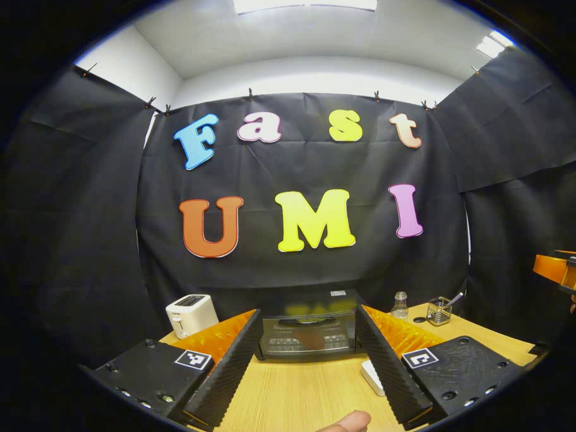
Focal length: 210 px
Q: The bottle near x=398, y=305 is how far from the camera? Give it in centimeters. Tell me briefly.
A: Looking through the camera, the bottle near x=398, y=305 is about 49.0 cm away.
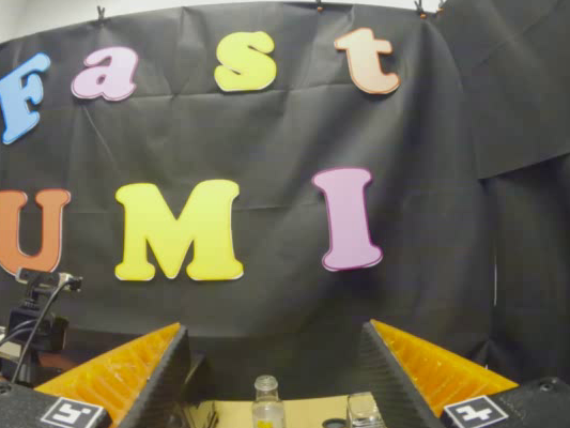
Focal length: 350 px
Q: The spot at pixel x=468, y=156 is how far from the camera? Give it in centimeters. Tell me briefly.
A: Looking through the camera, the spot at pixel x=468, y=156 is about 92.7 cm away.
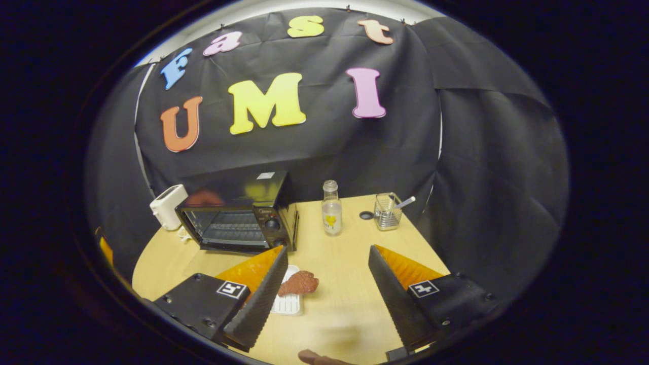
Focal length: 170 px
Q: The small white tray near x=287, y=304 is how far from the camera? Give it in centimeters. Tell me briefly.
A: Looking through the camera, the small white tray near x=287, y=304 is about 23.3 cm away.
